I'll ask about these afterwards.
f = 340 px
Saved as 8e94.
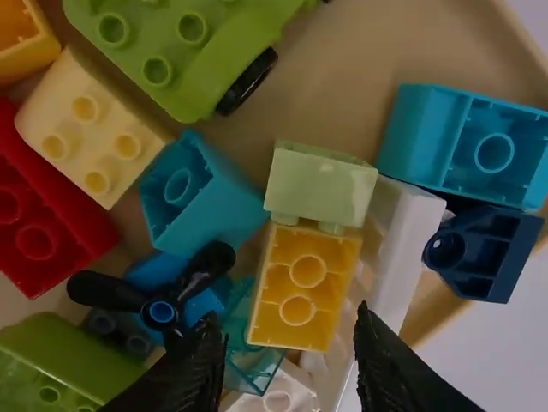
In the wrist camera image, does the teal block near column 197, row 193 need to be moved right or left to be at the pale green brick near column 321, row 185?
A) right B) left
A
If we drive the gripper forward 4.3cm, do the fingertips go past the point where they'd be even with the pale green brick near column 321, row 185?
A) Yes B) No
A
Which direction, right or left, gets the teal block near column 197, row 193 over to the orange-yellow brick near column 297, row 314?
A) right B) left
A
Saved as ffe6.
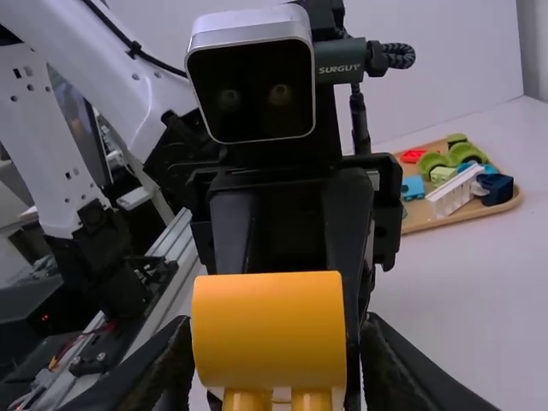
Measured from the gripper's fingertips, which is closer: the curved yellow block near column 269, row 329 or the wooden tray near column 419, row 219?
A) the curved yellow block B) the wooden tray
A
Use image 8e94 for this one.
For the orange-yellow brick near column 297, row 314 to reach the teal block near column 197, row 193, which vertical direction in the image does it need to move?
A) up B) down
A
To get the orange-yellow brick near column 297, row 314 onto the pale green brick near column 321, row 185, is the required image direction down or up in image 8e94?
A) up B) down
A
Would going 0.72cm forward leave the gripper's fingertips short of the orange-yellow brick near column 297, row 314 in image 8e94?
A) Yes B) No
A
